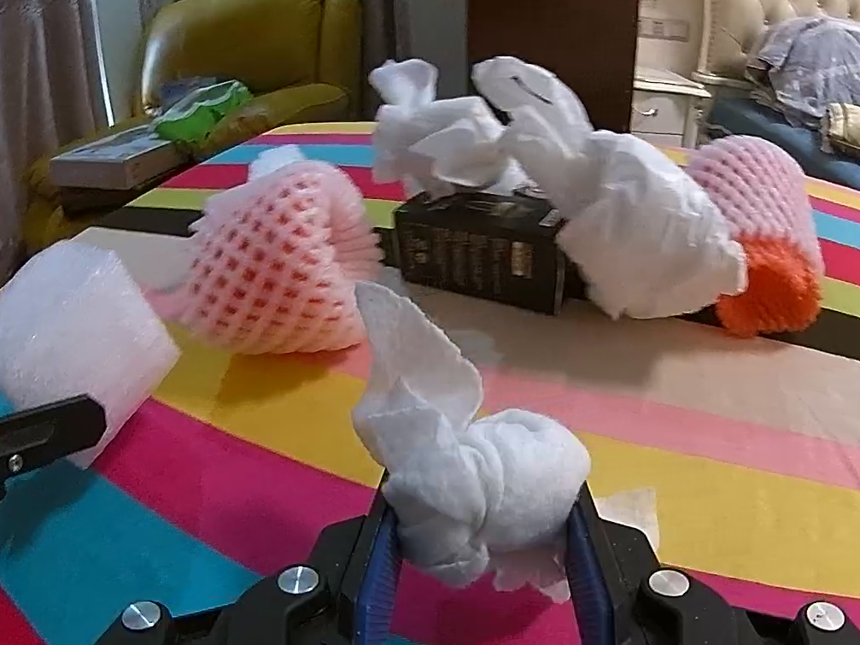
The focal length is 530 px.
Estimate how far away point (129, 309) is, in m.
0.14
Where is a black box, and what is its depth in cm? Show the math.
Location: (474, 243)
Edges: (475, 295), (498, 194)
Size in pixels = √((498 - 475)² + (295 - 194)²) = 104 px
Real size ≈ 4.9 cm
Distance = focal length × real size / size in pixels = 530 × 4.9 / 104 = 25.0 cm
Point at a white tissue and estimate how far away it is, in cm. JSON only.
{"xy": [483, 493], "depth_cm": 10.1}
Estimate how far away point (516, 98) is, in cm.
20.0
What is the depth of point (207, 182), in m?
0.44
